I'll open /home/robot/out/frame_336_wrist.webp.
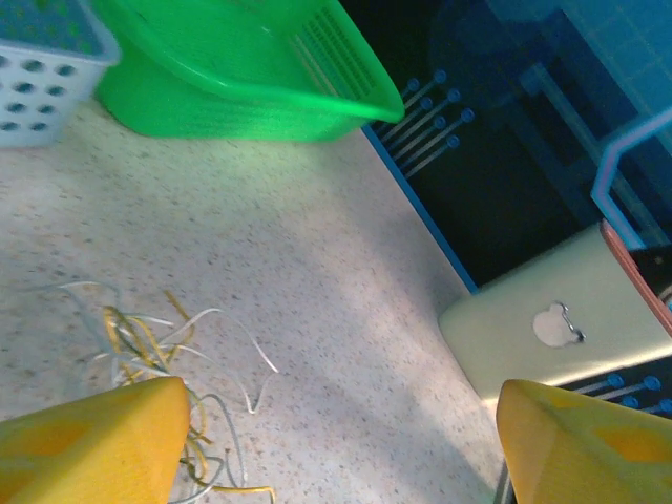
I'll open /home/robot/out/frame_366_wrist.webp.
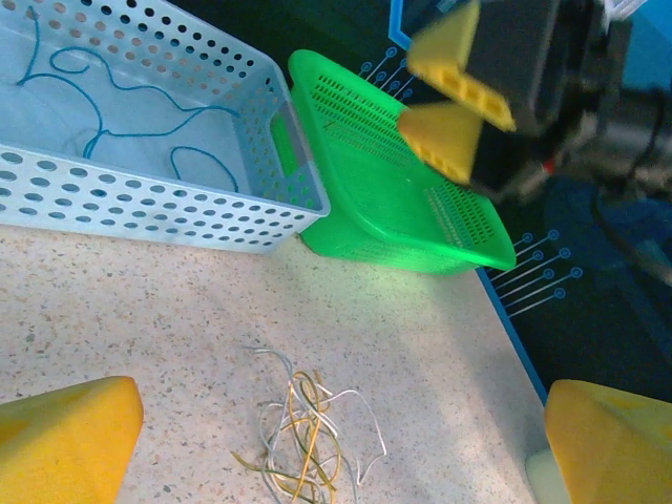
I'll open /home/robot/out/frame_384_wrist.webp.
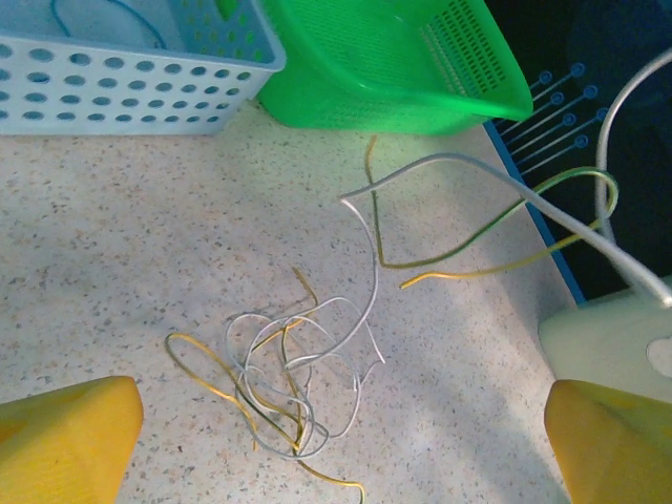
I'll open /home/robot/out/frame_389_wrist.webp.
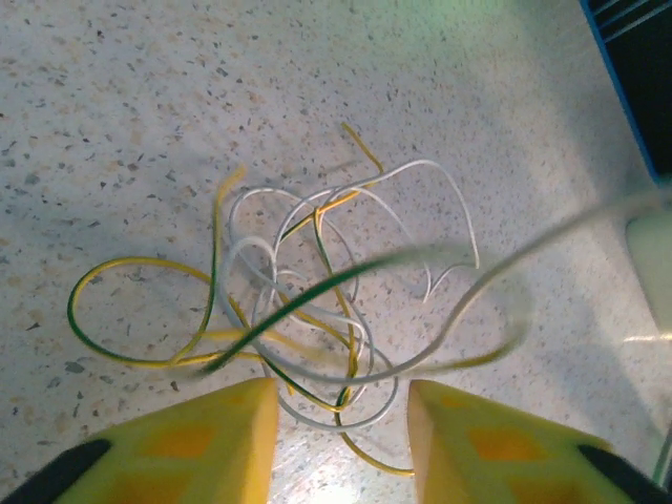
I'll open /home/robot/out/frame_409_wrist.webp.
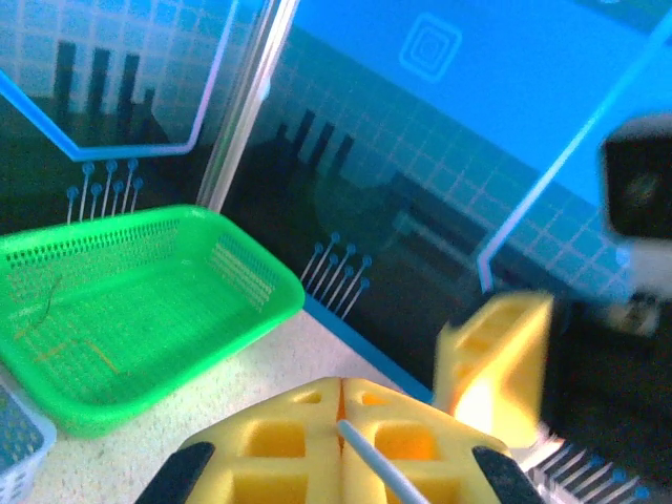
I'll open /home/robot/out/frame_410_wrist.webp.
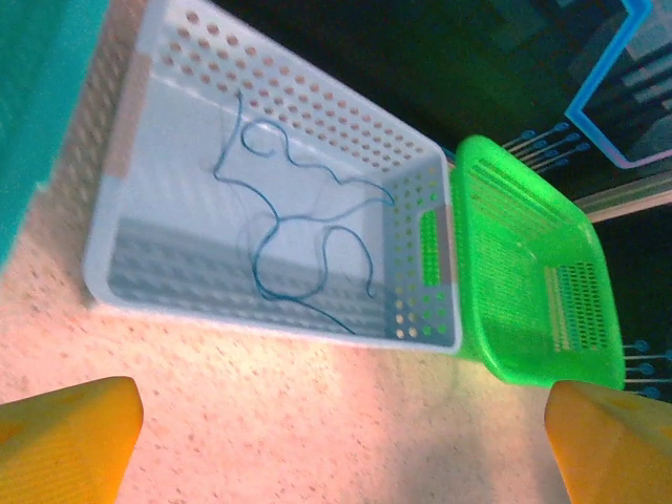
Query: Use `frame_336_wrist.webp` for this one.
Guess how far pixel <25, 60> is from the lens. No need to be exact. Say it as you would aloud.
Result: Nineteen centimetres.
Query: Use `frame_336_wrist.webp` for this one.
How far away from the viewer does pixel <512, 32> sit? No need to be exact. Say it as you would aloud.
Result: Fifty-six centimetres.
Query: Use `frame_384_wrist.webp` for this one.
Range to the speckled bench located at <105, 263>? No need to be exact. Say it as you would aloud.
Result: Twenty-three centimetres.
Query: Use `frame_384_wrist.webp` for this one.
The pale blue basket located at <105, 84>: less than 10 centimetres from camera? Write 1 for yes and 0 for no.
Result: 0
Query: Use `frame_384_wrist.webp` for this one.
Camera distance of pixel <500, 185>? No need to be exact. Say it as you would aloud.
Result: Fifty-seven centimetres.
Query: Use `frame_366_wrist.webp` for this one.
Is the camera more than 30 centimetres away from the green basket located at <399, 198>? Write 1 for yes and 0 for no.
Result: 1
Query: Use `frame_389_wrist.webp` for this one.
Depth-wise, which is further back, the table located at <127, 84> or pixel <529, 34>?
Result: Pixel <529, 34>.
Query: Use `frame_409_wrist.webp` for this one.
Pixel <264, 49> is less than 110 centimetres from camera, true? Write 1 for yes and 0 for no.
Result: 1
